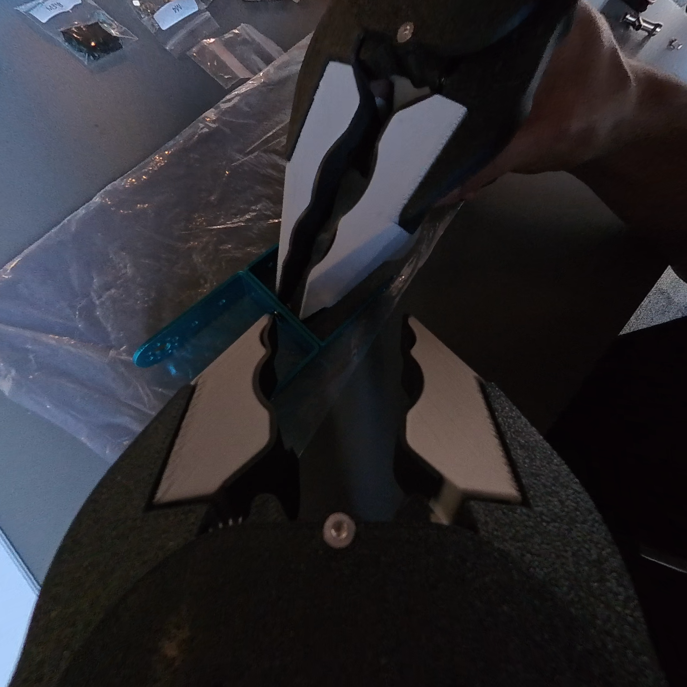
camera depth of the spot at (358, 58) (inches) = 4.5
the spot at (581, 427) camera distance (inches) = 7.0
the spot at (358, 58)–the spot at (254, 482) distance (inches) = 6.1
